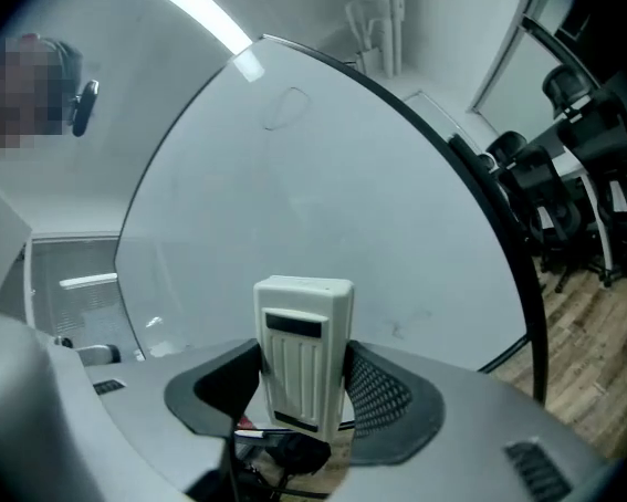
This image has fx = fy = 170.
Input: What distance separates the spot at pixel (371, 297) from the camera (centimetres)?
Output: 22.0
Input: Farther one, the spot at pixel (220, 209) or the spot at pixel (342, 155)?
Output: spot at pixel (220, 209)
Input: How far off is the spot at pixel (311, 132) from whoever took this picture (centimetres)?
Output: 23.8
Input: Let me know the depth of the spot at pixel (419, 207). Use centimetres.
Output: 20.0
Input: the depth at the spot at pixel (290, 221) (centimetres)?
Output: 25.1
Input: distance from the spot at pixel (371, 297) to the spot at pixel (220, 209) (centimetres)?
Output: 30.5
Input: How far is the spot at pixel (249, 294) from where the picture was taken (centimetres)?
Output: 27.6
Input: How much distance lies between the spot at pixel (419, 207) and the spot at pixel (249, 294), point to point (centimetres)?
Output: 29.8
